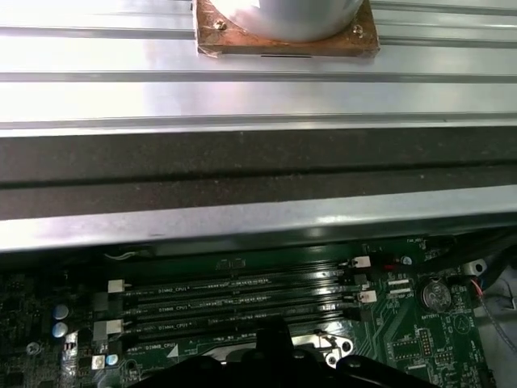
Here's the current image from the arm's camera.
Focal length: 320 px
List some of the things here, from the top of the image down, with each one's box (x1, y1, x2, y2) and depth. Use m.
1. silver metal cylinder: [212, 0, 363, 42]; 0.248 m
2. green circuit board: [0, 237, 495, 388]; 0.162 m

